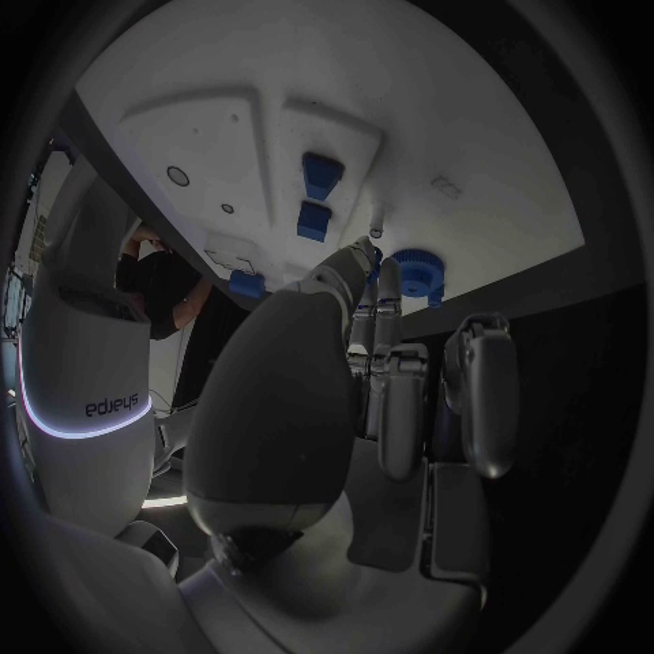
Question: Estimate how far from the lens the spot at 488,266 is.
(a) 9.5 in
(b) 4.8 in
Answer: (b)

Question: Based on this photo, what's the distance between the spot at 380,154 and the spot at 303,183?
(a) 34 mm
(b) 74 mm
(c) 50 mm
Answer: (c)

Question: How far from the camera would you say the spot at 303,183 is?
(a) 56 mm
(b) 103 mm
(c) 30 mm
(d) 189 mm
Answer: (b)

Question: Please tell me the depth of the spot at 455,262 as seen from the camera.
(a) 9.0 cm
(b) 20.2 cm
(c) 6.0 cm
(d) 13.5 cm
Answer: (d)

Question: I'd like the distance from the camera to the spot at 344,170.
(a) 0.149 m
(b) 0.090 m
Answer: (b)

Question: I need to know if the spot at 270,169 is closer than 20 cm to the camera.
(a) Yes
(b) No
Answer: (a)

